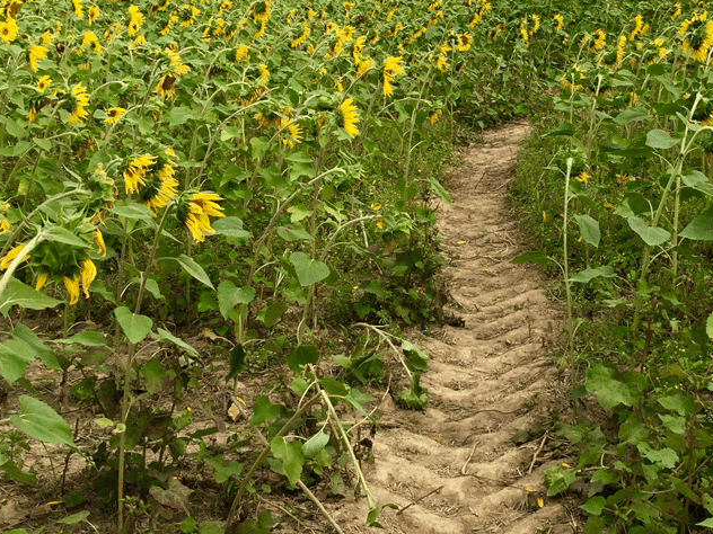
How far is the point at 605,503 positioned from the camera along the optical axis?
225cm

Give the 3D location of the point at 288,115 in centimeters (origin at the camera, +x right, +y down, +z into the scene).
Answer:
(-27, -60, 346)

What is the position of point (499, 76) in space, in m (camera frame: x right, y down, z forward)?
(1.42, -1.91, 8.45)

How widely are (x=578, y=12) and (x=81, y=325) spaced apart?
7.23 meters

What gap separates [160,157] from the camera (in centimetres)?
258

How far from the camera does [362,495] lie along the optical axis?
2917 mm

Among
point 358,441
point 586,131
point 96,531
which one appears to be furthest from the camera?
point 586,131

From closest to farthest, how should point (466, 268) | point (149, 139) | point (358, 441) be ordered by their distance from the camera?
point (358, 441)
point (149, 139)
point (466, 268)

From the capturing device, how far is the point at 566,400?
322 centimetres

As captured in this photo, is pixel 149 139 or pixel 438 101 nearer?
pixel 149 139

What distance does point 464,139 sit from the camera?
7365mm

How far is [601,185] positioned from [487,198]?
5.82 feet

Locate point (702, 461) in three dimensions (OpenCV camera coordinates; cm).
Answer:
(94, 53, 233)

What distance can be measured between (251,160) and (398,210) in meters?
0.78

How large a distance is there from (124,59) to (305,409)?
255cm

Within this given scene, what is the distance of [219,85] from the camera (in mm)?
3620

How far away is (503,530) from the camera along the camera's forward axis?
2.70 metres

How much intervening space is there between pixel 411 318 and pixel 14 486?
1.74 meters

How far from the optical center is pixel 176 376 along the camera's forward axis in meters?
2.83

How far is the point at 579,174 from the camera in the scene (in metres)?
4.02

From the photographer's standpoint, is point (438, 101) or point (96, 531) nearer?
point (96, 531)

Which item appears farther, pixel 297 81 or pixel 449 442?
pixel 297 81

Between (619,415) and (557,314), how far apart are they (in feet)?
3.75
